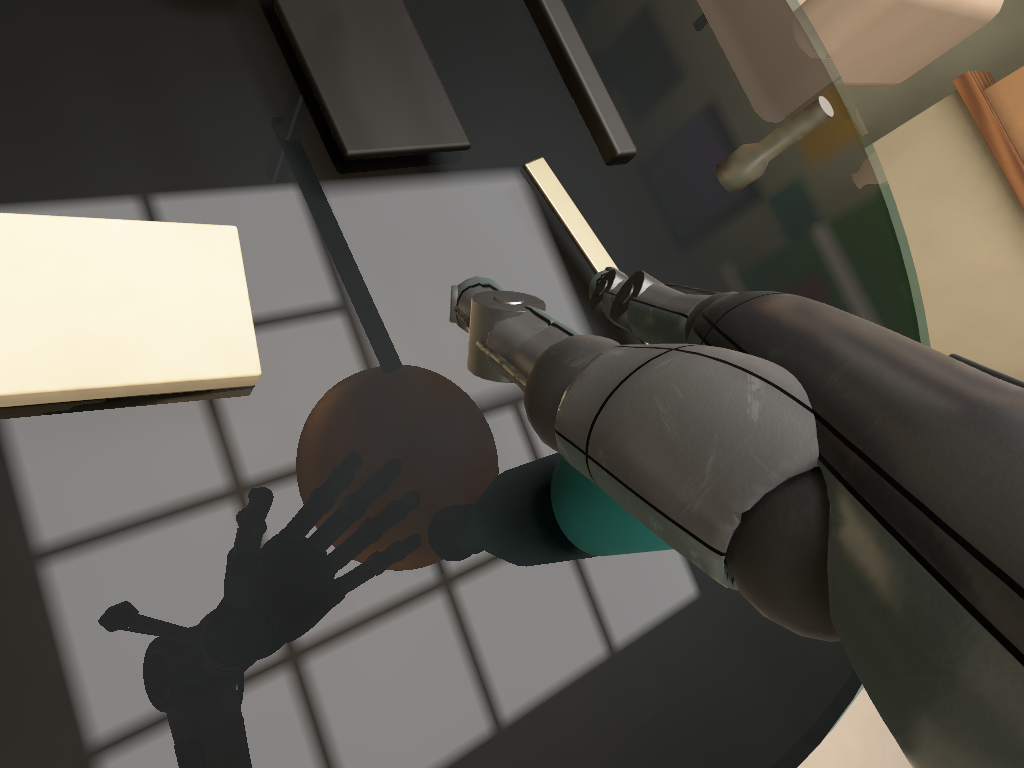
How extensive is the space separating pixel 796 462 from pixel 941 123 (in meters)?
2.728

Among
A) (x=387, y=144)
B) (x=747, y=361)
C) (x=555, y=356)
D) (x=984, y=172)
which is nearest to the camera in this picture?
(x=747, y=361)

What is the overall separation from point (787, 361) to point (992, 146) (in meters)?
2.632

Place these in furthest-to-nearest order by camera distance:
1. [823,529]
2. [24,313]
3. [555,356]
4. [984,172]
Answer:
[984,172]
[24,313]
[555,356]
[823,529]

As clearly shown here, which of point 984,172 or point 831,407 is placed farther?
point 984,172

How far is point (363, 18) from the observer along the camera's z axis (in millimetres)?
444

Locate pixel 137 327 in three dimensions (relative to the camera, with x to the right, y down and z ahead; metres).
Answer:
(-0.185, -0.028, 0.292)

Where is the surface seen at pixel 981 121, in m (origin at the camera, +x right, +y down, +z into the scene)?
(1.608, -0.899, 2.026)

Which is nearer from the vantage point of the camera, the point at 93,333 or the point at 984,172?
the point at 93,333

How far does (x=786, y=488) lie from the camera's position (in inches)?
3.22

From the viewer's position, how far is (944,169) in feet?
7.131

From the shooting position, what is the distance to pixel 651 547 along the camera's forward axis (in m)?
0.357

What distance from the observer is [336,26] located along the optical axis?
16.85 inches

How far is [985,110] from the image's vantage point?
2010 mm

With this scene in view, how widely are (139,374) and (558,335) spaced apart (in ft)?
0.795

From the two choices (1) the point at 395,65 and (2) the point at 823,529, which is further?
(1) the point at 395,65

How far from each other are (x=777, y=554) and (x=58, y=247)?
338mm

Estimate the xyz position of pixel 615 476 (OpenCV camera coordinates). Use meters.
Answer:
(0.018, 0.016, 0.103)

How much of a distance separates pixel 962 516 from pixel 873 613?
1.4cm

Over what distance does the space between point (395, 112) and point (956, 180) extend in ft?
8.157

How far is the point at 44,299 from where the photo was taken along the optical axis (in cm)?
27.5

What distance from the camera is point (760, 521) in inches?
3.23

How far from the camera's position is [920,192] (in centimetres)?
224.9
